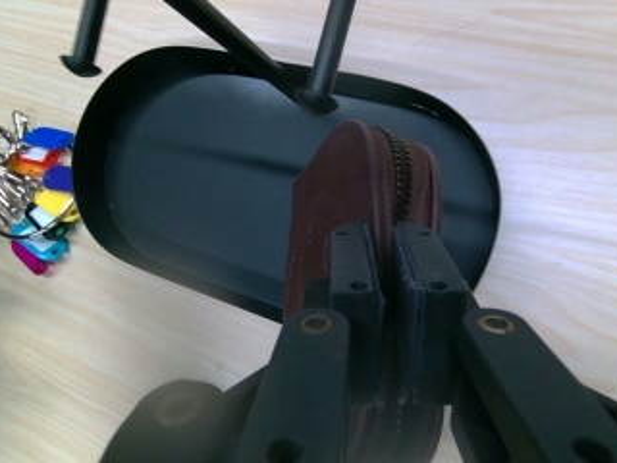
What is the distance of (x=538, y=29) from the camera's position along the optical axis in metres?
0.23

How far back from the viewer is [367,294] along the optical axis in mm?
76

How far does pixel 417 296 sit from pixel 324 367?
0.082 feet

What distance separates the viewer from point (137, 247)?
0.32m

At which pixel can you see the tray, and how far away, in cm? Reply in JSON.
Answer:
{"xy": [174, 174], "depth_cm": 31.6}

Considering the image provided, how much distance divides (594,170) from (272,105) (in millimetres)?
203

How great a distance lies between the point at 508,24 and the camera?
0.788 feet

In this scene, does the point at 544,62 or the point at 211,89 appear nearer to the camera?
the point at 544,62

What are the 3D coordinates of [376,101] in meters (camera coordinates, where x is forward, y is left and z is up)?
(0.262, -0.044, 0.082)

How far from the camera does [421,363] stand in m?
0.08

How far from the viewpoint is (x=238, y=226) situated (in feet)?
0.97

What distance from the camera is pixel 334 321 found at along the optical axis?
73 millimetres

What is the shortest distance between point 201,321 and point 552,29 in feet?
0.95

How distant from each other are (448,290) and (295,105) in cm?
23.3

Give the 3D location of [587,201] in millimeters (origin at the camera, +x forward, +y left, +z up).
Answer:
(219, -154, 17)

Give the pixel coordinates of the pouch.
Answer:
[363, 207]

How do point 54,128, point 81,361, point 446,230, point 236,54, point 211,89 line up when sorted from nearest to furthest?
1. point 236,54
2. point 446,230
3. point 211,89
4. point 81,361
5. point 54,128

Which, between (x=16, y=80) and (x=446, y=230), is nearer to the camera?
(x=446, y=230)

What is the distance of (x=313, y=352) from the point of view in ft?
0.21
